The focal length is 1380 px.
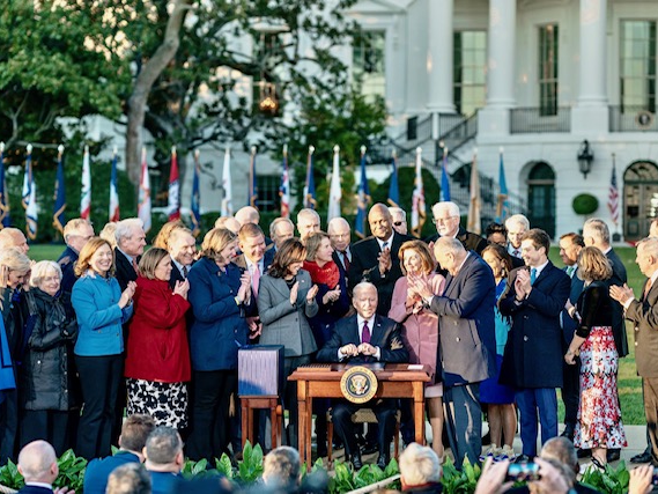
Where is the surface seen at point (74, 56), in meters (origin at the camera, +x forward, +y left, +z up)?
(36.67, 6.73, 5.05)

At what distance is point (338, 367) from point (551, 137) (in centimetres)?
3552

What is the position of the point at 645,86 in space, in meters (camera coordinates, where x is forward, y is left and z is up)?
(48.67, -11.16, 5.66)

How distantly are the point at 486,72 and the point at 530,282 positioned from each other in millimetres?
38682

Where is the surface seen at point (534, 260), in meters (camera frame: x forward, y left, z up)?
(11.71, -1.74, -0.12)

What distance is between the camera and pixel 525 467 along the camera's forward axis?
23.6 ft

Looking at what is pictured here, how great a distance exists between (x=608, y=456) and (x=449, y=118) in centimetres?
3573

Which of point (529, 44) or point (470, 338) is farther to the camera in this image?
point (529, 44)

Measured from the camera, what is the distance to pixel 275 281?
11.8 meters

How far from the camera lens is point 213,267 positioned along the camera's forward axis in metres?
11.8

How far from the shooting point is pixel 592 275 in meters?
11.6

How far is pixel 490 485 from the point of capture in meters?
7.31

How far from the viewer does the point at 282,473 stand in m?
7.50

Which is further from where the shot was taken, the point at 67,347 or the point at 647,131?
the point at 647,131

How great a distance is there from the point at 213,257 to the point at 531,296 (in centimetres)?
271

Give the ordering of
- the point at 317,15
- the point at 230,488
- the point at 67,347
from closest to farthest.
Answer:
1. the point at 230,488
2. the point at 67,347
3. the point at 317,15

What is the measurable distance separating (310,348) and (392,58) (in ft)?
127

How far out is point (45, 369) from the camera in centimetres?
1114

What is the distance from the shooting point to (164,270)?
449 inches

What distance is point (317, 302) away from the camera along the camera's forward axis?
12.3m

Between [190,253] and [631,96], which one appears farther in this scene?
[631,96]

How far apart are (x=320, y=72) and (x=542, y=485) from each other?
40.2 m

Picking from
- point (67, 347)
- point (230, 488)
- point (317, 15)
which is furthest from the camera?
point (317, 15)
